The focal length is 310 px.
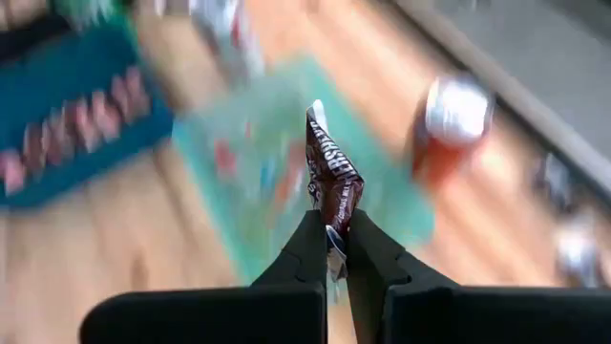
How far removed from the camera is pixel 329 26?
1.539 feet

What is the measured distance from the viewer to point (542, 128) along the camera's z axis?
1.182ft

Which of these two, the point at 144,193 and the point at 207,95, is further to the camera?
the point at 207,95

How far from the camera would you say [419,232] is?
34.4 cm

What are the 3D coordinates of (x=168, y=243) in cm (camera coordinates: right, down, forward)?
(-17.3, 8.6, 37.2)

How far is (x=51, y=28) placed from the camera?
0.503m

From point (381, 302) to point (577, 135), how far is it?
0.423 m

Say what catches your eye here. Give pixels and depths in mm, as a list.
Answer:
- small candy (330, 177): 107 mm

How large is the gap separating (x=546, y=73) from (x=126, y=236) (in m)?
0.578

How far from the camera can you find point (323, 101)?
0.415 m

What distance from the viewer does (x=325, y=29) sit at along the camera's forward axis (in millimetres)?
469

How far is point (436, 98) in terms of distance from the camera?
0.268 meters

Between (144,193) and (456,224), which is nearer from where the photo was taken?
(456,224)

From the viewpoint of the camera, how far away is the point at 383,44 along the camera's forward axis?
44.5cm

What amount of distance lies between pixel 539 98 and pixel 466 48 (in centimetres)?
11.2

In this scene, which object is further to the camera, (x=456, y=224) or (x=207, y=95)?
(x=207, y=95)

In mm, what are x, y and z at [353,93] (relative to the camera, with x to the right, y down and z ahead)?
(57, -107, 422)

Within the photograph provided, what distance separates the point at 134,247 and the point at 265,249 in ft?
0.543
